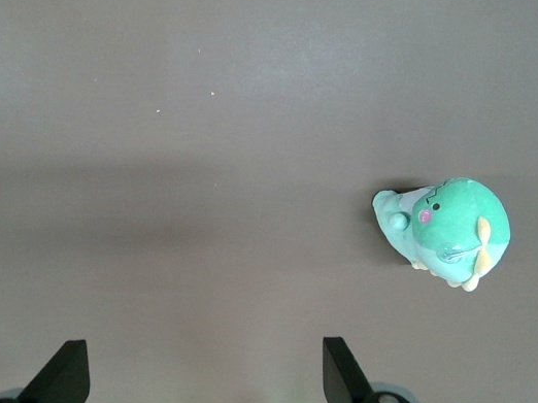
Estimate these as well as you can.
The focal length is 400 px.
Input: how far ahead along the gripper direction is the pale green toy near x=448, y=227
[mm]
Output: 281 mm
Input: left or right to line up w/ the pale green toy near x=448, y=227?
Output: Right
